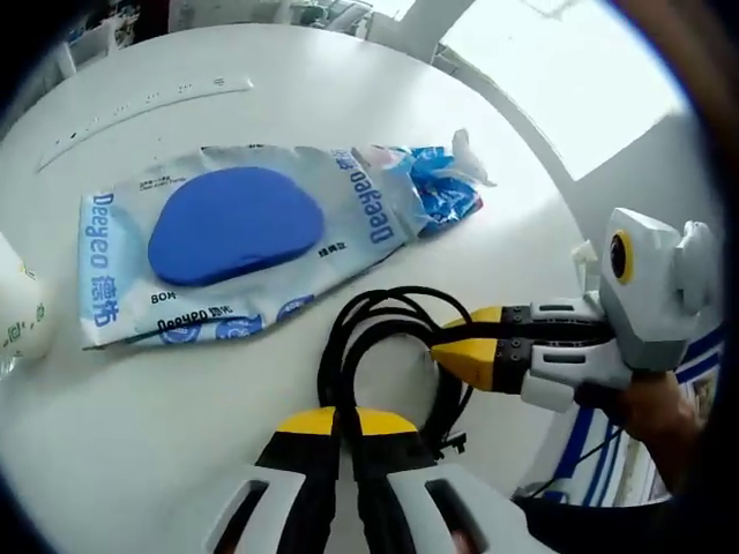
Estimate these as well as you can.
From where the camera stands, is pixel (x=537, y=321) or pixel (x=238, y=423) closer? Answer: pixel (x=238, y=423)
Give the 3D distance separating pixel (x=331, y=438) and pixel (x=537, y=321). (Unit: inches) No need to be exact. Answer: 6
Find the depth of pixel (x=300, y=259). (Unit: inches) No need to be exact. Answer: 6
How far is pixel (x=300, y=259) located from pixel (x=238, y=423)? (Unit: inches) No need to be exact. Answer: 4
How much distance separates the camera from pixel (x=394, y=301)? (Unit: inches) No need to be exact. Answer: 7
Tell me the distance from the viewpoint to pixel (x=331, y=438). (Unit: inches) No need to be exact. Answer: 3
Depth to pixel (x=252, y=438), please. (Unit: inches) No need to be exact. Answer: 4
